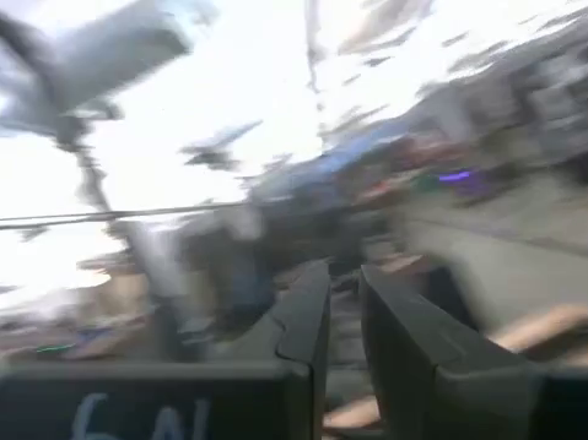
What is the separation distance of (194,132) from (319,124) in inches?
47.54

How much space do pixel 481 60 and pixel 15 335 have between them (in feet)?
16.896

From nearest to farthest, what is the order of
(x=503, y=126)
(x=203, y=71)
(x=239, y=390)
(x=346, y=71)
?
(x=239, y=390), (x=203, y=71), (x=346, y=71), (x=503, y=126)

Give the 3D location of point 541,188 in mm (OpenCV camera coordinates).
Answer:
(2876, -370, 4480)

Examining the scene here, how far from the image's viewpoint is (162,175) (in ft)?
11.730

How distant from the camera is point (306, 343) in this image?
0.063 m

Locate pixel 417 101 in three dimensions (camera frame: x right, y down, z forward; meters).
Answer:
(1.337, -1.281, 4.232)

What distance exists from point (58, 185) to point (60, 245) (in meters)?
0.491

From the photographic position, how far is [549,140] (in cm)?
426.0

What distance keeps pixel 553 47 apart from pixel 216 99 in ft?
11.574

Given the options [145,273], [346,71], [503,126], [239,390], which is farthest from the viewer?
[503,126]

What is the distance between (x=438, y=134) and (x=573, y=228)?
1707 millimetres

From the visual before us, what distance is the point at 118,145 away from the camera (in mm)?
3427

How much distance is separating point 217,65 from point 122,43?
31.53 inches

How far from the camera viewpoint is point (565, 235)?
3.310m

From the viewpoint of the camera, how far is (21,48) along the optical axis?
112.38 inches

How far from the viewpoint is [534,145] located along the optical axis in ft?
14.223

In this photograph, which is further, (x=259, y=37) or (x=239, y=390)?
(x=259, y=37)

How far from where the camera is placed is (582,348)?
71.2 cm

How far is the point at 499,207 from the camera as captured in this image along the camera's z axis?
4.589 m

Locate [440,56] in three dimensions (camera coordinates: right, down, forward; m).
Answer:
(1.560, -1.740, 4.173)

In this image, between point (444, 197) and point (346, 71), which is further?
point (444, 197)
